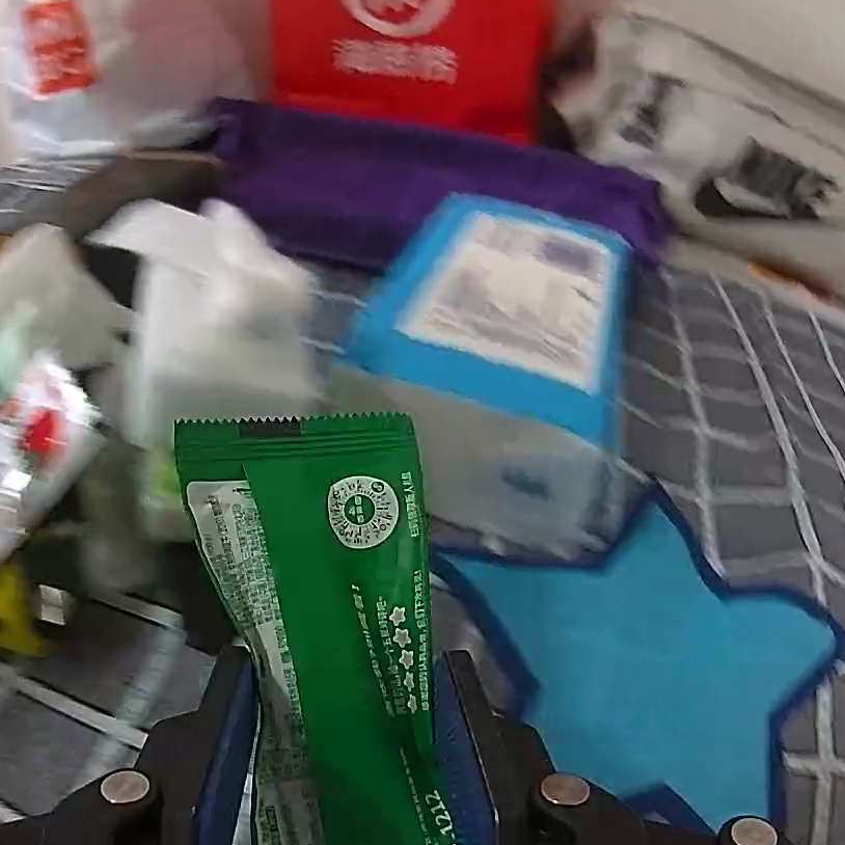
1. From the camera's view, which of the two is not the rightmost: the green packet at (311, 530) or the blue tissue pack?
The green packet
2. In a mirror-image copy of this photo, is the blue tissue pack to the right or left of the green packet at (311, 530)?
Left
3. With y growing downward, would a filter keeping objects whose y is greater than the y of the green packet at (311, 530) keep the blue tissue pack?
No
